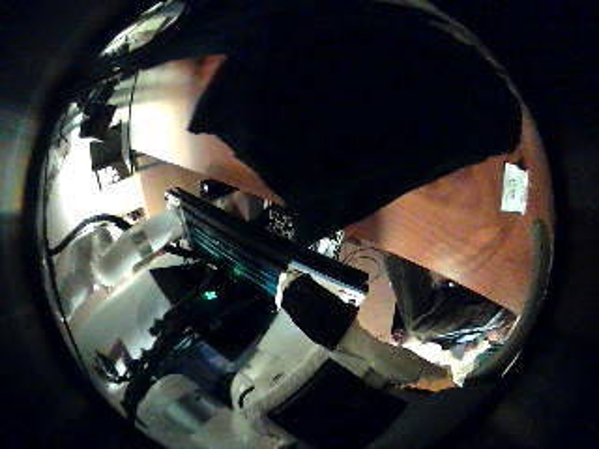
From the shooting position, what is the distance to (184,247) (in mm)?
407

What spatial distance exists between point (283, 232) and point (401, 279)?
58.4 centimetres

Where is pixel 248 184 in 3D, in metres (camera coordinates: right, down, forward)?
(-0.044, -0.035, 0.127)

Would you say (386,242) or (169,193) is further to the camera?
(169,193)

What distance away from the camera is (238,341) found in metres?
0.245

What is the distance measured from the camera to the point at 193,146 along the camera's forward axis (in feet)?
0.463

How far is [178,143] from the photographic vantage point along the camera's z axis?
15.4 cm

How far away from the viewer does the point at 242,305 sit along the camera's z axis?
0.813 ft

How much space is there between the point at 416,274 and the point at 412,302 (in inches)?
5.51

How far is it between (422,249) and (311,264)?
163 millimetres

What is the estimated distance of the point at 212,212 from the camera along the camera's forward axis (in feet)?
0.985

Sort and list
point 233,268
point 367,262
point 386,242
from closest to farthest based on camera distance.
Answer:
point 386,242 < point 233,268 < point 367,262

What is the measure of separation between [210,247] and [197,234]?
0.197 feet

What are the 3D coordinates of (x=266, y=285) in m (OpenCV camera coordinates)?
(-0.062, 0.142, 0.293)

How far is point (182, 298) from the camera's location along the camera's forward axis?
0.755ft

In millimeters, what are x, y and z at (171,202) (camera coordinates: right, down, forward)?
(-387, -57, 351)

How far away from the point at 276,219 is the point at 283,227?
2.0 cm

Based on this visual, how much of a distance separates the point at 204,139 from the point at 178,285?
409 millimetres

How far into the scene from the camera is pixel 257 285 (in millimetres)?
311

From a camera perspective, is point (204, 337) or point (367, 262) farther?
point (367, 262)

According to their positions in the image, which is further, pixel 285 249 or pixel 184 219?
pixel 184 219

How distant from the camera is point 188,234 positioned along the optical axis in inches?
14.76

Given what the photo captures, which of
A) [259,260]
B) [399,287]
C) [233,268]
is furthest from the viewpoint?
[399,287]
